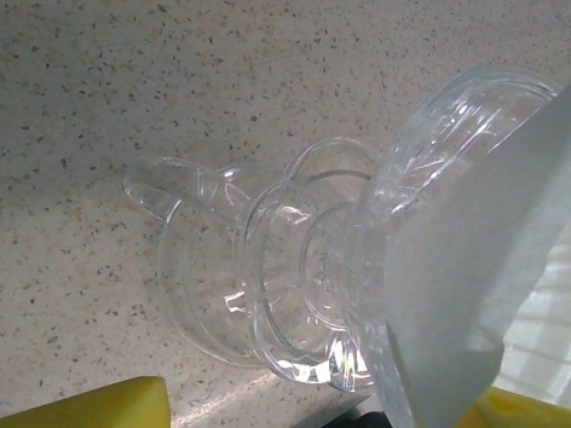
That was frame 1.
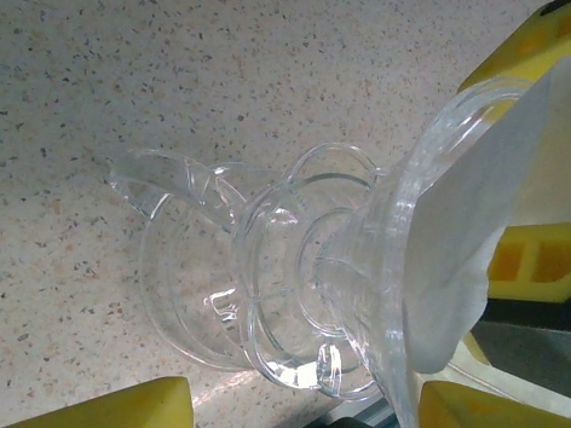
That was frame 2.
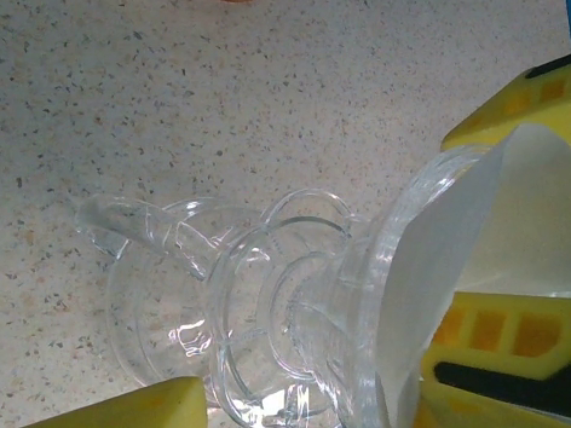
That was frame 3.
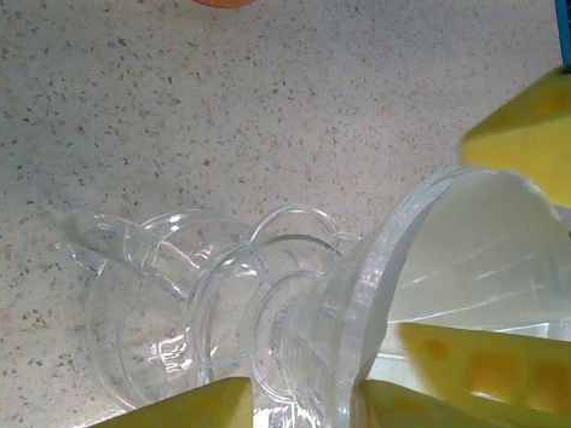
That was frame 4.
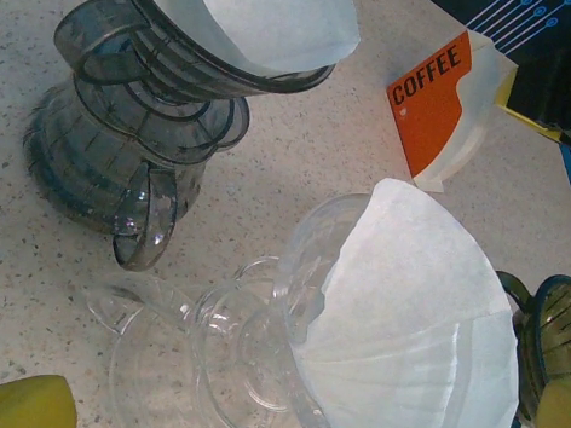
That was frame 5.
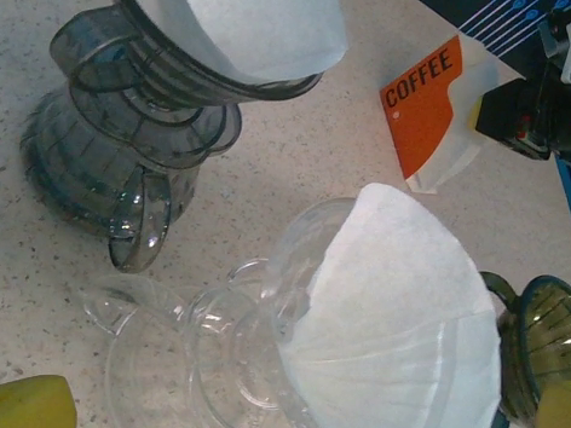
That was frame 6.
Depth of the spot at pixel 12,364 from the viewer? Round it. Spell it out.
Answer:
Ten inches
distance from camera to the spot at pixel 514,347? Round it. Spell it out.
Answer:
Ten inches
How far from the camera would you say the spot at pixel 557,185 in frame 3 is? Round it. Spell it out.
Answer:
Five inches
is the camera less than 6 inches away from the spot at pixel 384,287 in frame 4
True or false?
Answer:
True
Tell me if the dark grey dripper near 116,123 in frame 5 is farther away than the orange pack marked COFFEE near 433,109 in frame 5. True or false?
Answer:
False
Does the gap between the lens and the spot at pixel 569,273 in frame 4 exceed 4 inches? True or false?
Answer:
True
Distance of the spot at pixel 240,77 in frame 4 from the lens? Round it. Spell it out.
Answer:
Eleven inches
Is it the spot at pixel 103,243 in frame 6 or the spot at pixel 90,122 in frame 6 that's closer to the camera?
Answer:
The spot at pixel 90,122 in frame 6
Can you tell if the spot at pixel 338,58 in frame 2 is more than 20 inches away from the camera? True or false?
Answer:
False
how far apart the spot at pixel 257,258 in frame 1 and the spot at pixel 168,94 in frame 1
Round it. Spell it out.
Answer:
Four inches
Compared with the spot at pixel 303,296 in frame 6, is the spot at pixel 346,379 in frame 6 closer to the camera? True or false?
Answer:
False
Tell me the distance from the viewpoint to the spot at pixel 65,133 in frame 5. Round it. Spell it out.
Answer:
Ten inches
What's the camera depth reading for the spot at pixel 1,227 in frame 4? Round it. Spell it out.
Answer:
Eight inches
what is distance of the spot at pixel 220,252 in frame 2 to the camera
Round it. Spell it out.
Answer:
Ten inches
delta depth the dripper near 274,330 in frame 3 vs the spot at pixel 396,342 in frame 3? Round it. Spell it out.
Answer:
Eight inches
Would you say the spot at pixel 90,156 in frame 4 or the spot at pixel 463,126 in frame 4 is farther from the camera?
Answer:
The spot at pixel 463,126 in frame 4
